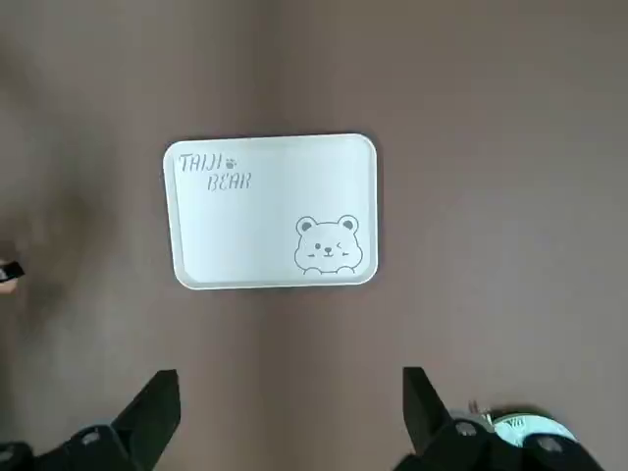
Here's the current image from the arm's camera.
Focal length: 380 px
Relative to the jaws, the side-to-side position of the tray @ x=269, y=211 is 6.1 cm to the left.
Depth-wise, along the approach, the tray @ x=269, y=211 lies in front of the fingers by 41.6 cm.
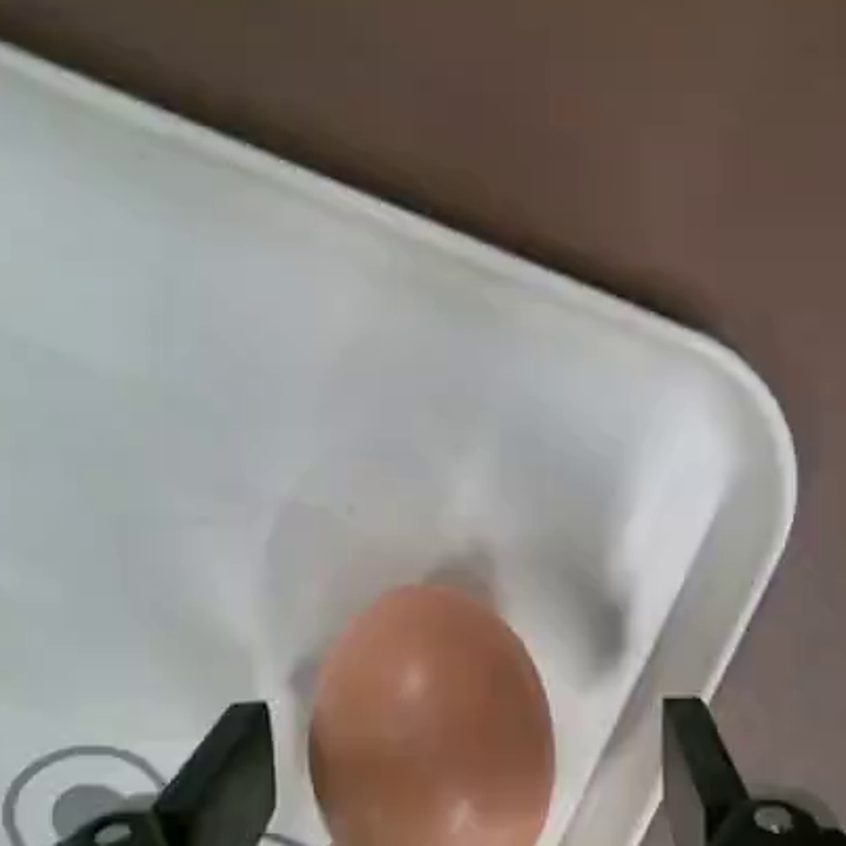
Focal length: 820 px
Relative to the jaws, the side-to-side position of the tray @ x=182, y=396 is 5.1 cm to the left.
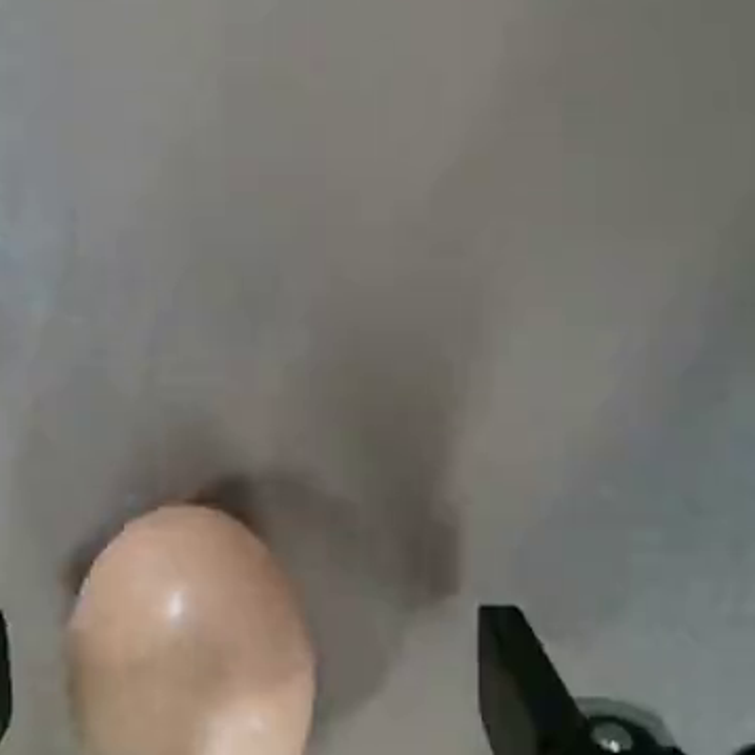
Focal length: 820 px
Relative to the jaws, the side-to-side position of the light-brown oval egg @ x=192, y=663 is 0.7 cm to the left.
